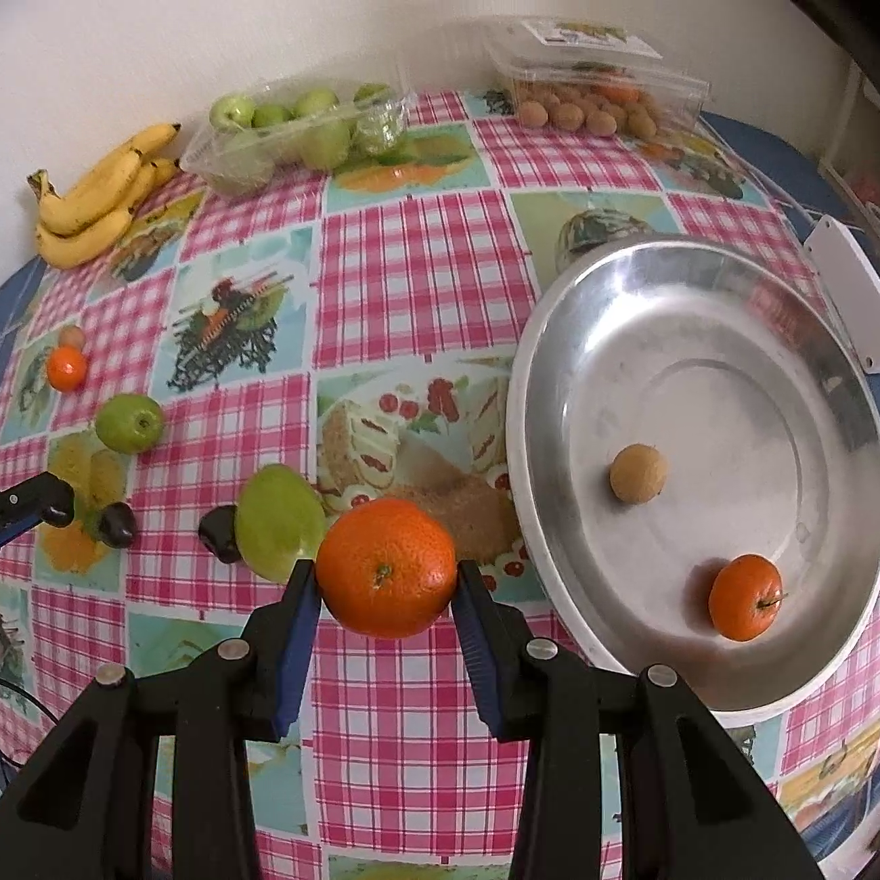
Question: If the two objects switched spots, which would shift left in the camera's view, the small tan fruit located at (641, 468) or the tangerine located at (385, 560)?
Answer: the small tan fruit

Question: Which edge should a side-to-side scan start from, right or left, if the small tan fruit located at (641, 468) is meant to come after the tangerine located at (385, 560)?
Answer: left

